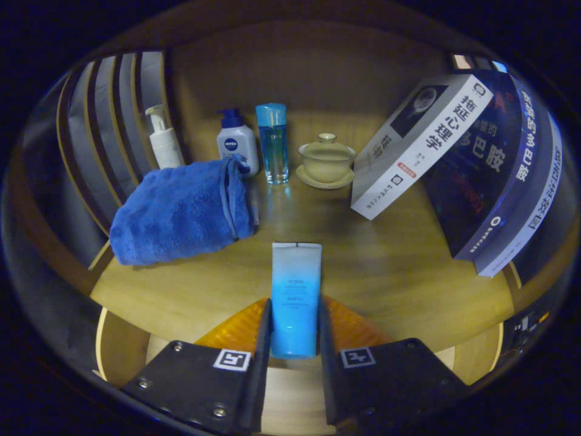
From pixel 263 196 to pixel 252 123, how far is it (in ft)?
0.507

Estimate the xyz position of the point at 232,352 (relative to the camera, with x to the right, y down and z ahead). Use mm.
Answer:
(-25, 64, 62)

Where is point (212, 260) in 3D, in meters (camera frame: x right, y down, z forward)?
(-0.080, 0.049, 0.189)

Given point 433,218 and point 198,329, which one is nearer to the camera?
point 198,329

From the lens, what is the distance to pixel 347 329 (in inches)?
3.40

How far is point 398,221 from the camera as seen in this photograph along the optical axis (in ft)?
0.736

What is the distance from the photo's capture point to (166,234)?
158 millimetres

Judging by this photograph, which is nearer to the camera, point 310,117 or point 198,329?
point 198,329

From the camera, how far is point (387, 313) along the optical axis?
5.26 inches

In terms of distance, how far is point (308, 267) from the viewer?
0.148 metres

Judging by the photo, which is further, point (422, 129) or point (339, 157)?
point (339, 157)

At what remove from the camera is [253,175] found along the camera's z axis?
1.064ft

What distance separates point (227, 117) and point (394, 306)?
0.334 meters

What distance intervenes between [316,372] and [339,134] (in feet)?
1.181

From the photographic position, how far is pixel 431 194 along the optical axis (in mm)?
254

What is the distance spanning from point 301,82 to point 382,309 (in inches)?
13.89

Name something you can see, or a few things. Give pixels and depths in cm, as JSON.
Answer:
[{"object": "blue-and-white tube", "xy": [296, 297], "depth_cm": 13.1}, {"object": "wooden counter", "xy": [388, 272], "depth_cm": 16.8}]

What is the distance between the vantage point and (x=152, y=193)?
190 mm
